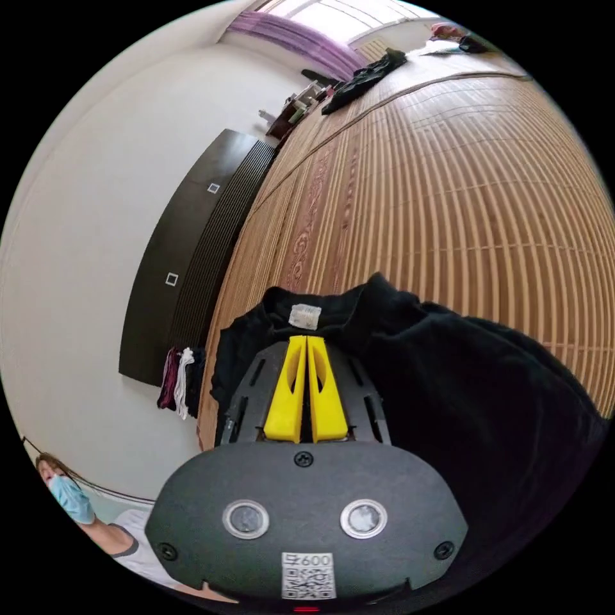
Prompt: Between pixel 434,257 and pixel 237,218, what's the distance?
A) 0.2 m
B) 0.4 m
C) 1.5 m
D) 0.8 m
Response: C

Prompt: Between pixel 156,237 and pixel 227,196, what's the distance?
A) 0.7 m
B) 0.3 m
C) 0.2 m
D) 1.4 m
Response: A

Prompt: Between pixel 348,159 and pixel 239,214, what's the distance?
A) 0.6 m
B) 1.3 m
C) 0.9 m
Response: B

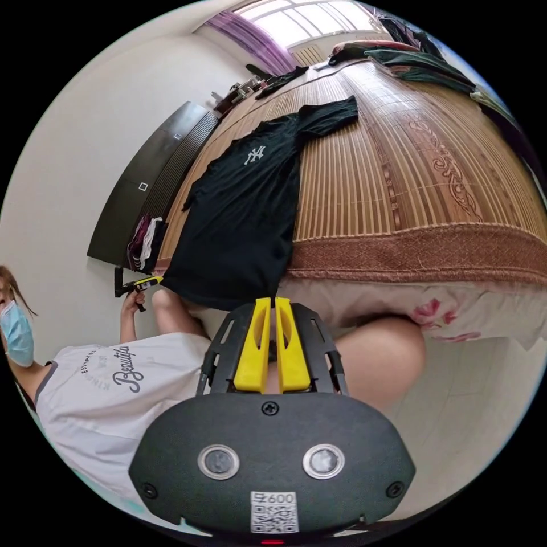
Prompt: Between pixel 375,205 and pixel 289,242, what's the distance?
A) 0.3 m
B) 0.2 m
C) 0.1 m
Response: B

Prompt: Between pixel 360,208 and pixel 266,162, what's the distance?
A) 0.4 m
B) 0.2 m
Response: A

Prompt: Between pixel 310,166 and pixel 296,244, what's the distance?
A) 0.2 m
B) 0.3 m
Response: A

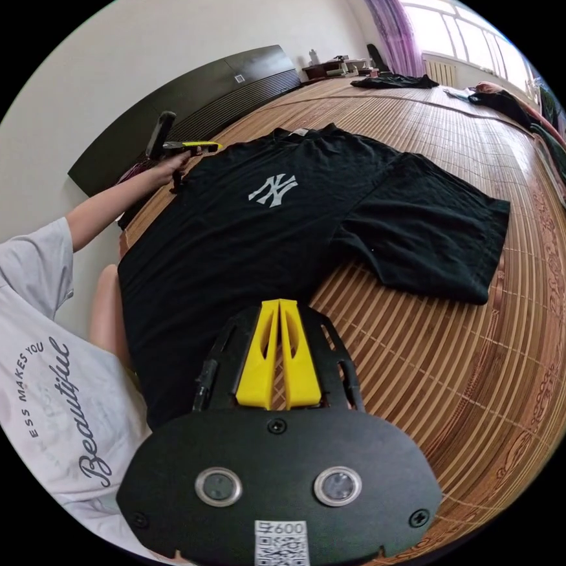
Prompt: Between pixel 374,171 and pixel 191,259, what's the distance?
A) 0.8 m
B) 0.4 m
Response: B

Prompt: Between pixel 144,224 and pixel 163,363, what's the distance?
A) 0.7 m
B) 0.3 m
Response: A

Prompt: Between pixel 306,123 and pixel 148,339, what's the distance?
A) 0.5 m
B) 0.8 m
Response: B

